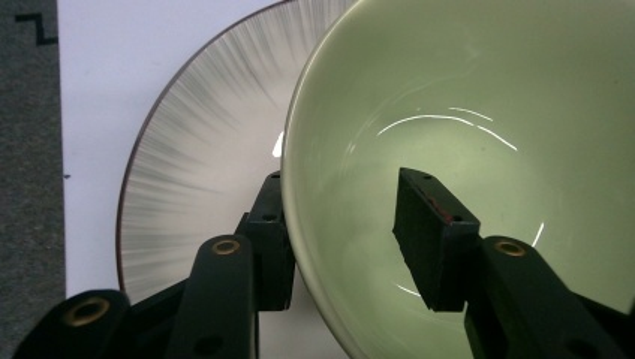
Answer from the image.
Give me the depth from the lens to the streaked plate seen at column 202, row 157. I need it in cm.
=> about 12.9 cm
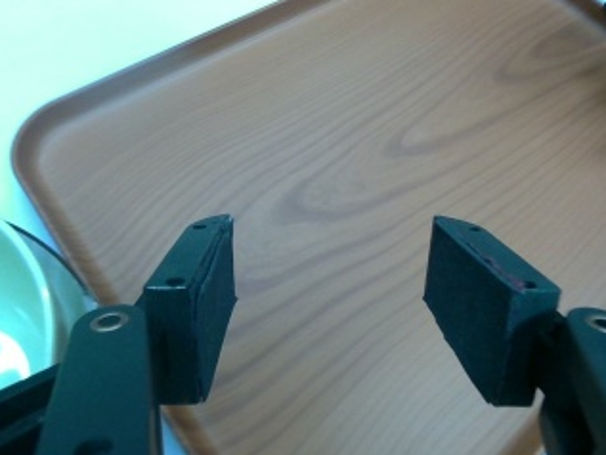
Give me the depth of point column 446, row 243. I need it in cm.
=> about 9.4 cm
